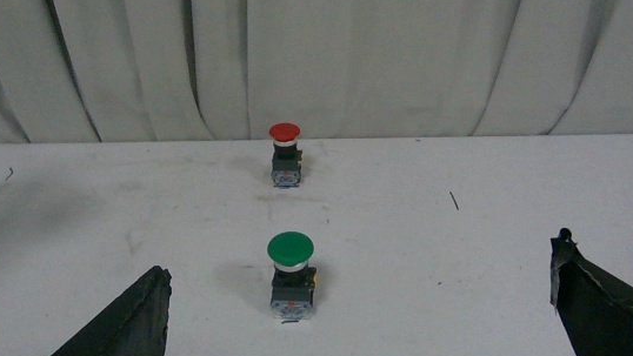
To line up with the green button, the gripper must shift left.
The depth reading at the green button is 0.383m.
